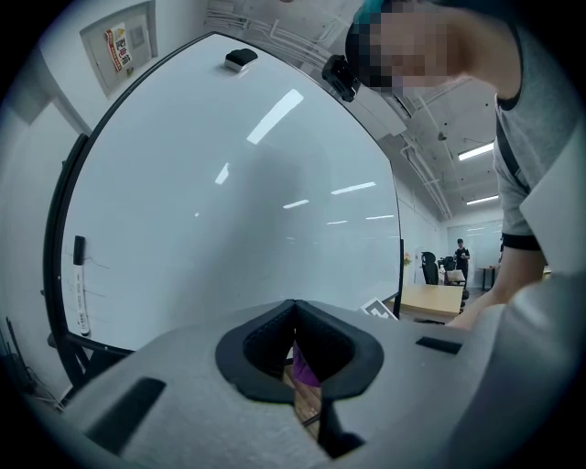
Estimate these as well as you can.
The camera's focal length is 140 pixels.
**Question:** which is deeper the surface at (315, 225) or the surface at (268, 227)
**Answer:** surface at (315, 225)

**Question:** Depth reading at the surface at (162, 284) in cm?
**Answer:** 14.5

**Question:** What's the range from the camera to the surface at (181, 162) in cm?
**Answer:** 16.7

